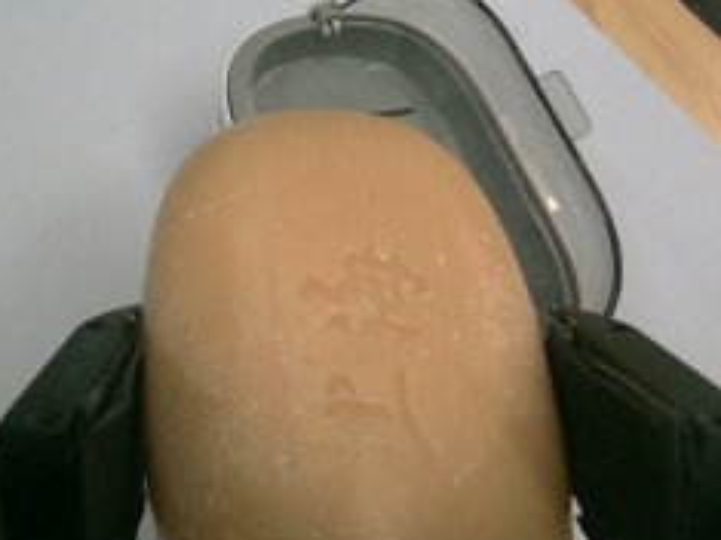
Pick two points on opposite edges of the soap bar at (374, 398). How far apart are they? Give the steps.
Real size ≈ 5.3 cm
Endpoints: (144, 413), (551, 387)
Size in the image = sqrt((551 - 144)^2 + (413 - 387)^2) = 408 px
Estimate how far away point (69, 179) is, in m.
0.226
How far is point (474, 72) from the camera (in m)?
0.195
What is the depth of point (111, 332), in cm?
9.1
